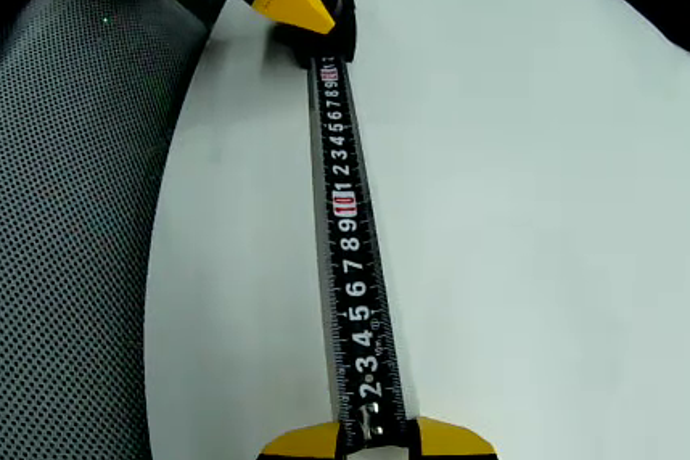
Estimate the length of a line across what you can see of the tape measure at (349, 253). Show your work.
Real size: about 2.4 cm
Opposite edges: (319, 258), (376, 249)
Size in the image = sqrt((376 - 319)^2 + (258 - 249)^2) = 58 px
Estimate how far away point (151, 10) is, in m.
0.20
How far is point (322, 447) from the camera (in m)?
0.08
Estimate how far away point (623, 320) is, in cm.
13.5
